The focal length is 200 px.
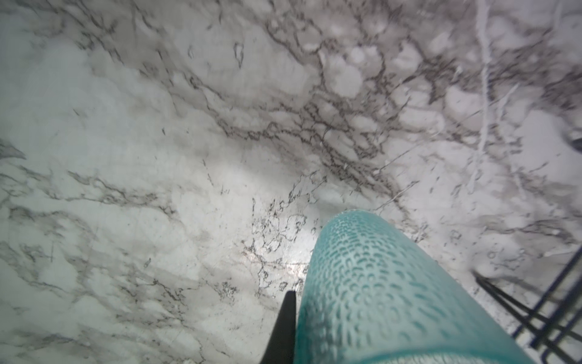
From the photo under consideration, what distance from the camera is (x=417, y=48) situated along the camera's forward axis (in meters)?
0.145

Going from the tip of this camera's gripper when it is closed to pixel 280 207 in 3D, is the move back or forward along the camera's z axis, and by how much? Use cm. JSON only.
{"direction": "forward", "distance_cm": 7.5}

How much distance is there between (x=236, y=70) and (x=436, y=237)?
19.8 centimetres

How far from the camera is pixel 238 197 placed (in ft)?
0.558

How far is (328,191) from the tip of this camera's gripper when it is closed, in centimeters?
8.8

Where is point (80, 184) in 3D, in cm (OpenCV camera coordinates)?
(-19.3, -0.2, 17.9)

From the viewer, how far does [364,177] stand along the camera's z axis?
16.0 centimetres

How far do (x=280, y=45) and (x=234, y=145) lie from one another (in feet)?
0.257

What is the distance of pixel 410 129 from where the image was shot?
153 mm

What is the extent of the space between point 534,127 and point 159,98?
0.284 meters

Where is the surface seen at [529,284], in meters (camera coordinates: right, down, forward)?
(0.185, 0.073, 0.163)

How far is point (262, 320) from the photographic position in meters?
0.185

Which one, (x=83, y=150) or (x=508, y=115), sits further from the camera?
(x=83, y=150)

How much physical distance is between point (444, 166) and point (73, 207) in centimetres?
31.7

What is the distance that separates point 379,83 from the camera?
0.491 feet

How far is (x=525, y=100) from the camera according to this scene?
0.145 m

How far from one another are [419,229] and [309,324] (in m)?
0.133

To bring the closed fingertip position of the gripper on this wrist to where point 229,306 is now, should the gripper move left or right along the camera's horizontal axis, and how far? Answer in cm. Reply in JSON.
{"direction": "left", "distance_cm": 6.3}

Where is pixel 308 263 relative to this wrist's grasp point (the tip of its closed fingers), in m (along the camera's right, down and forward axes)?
(0.008, 0.010, 0.080)

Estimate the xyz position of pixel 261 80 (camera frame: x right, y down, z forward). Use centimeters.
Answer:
(-2.9, -7.6, 15.5)

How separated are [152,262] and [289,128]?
0.168m

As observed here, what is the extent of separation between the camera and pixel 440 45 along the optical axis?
0.471 ft

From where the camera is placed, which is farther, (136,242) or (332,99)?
(136,242)

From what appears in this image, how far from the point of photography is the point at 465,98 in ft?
0.483

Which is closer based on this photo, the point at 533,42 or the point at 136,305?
the point at 533,42
